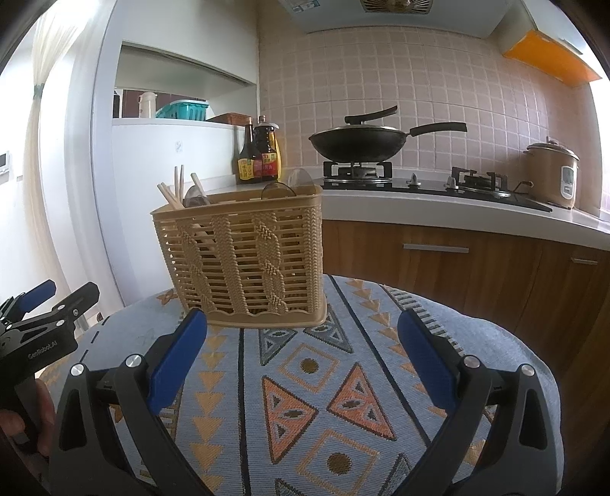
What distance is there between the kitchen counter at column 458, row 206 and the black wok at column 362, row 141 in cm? approx 32.5 cm
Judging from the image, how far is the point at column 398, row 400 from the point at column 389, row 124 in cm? My estimate is 100.5 cm.
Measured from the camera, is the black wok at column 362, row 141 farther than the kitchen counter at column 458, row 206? Yes
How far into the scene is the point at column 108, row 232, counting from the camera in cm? I'd say 42.0 cm.
